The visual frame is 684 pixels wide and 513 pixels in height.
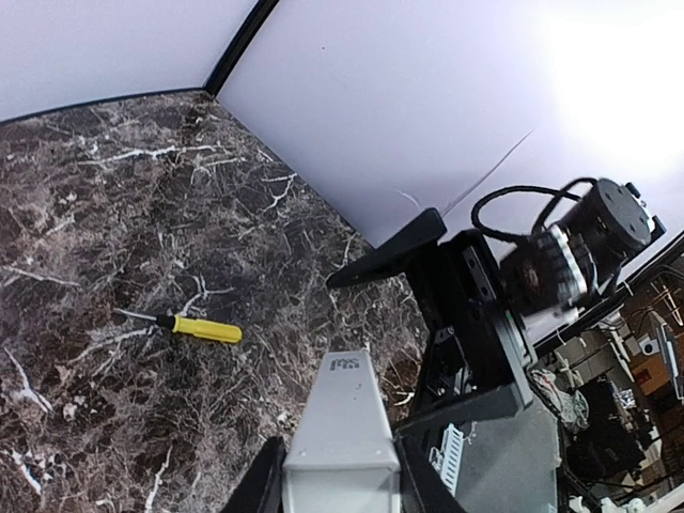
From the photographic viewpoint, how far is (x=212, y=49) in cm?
68.2

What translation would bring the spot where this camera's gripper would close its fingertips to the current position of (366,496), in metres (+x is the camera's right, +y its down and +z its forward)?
(0.006, 0.004, -0.017)

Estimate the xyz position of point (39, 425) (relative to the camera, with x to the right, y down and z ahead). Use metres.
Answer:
(-0.243, 0.139, 0.213)

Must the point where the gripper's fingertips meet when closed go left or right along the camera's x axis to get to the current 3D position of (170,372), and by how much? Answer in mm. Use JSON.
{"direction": "left", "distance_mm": 165}

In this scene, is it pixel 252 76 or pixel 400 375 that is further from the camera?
pixel 252 76

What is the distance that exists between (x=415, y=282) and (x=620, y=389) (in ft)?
13.605

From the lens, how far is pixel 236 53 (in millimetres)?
739

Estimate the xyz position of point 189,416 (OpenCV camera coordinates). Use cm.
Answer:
(-13.9, 15.3, 31.5)

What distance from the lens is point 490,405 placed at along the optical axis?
0.183 metres

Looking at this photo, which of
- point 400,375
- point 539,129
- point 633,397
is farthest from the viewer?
point 633,397

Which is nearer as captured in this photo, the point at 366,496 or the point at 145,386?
the point at 366,496

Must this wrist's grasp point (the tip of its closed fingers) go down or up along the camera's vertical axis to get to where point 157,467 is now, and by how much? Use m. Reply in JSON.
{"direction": "down", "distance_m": 0.131}

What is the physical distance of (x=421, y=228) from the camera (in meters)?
0.222

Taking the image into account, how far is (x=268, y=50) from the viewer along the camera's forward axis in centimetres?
72.9

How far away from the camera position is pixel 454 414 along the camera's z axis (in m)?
0.185

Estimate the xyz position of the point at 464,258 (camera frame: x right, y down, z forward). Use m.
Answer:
(0.087, 0.000, 0.234)

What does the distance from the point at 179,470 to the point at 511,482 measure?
0.594 metres

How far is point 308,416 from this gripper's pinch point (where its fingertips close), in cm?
2.3

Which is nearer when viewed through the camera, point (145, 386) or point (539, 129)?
point (145, 386)

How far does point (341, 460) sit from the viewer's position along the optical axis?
0.079 m

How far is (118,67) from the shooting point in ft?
1.624

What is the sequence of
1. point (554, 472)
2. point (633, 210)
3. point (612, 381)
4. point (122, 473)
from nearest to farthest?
point (633, 210) → point (122, 473) → point (554, 472) → point (612, 381)

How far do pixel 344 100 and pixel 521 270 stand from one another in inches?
25.67

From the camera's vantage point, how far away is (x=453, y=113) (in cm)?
65.6

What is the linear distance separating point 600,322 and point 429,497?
87.5 centimetres

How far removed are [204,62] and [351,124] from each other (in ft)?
1.170

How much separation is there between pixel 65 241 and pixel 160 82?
17.57 inches
